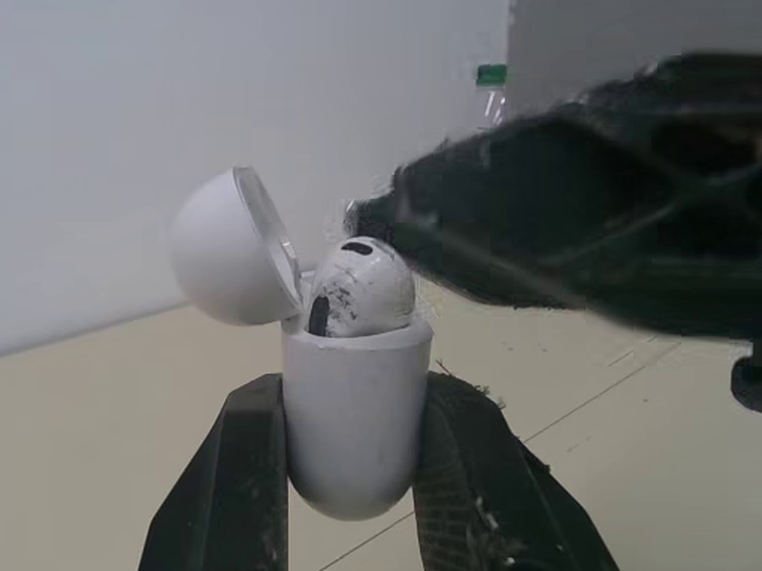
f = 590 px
Let me know whether the lid exceeds 1 inch in width. (Y/N)
Answer:
N
